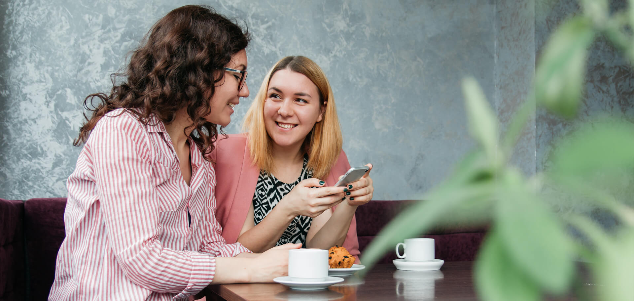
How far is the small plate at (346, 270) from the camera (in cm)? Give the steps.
Opposite edges: (328, 273), (365, 267)
Real size ≈ 9.1 cm
Size in pixels = √((365 - 328)² + (273 - 267)²) = 37 px
Focal length ≈ 500 px
Depth = focal length × real size / size in pixels = 500 × 9.1 / 37 = 123.0 cm
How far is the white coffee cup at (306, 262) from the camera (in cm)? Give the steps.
Opposite edges: (288, 264), (328, 264)
Real size ≈ 8.1 cm
Size in pixels = 328 - 288 = 40 px
Depth = focal length × real size / size in pixels = 500 × 8.1 / 40 = 101.2 cm
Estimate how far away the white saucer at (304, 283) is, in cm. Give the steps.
Opposite edges: (273, 280), (343, 281)
Real size ≈ 13.6 cm
Size in pixels = √((343 - 273)² + (281 - 280)²) = 70 px
Depth = focal length × real size / size in pixels = 500 × 13.6 / 70 = 97.1 cm
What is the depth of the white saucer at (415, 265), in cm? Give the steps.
Opposite edges: (393, 264), (443, 264)
Real size ≈ 13.2 cm
Size in pixels = 443 - 393 = 50 px
Depth = focal length × real size / size in pixels = 500 × 13.2 / 50 = 132.0 cm
